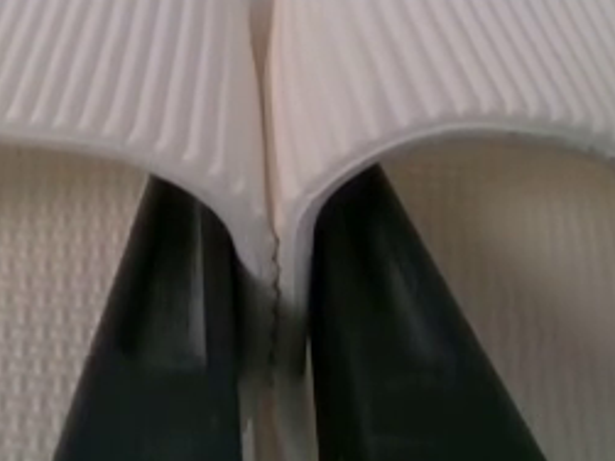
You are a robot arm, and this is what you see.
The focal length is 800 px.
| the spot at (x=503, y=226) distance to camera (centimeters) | 14.9 |
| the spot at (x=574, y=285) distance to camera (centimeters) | 15.0 |
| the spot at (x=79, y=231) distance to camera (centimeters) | 14.4 |
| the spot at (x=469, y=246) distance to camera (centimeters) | 14.5 |
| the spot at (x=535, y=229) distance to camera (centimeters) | 15.0 |
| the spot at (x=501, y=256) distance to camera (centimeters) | 14.7 |
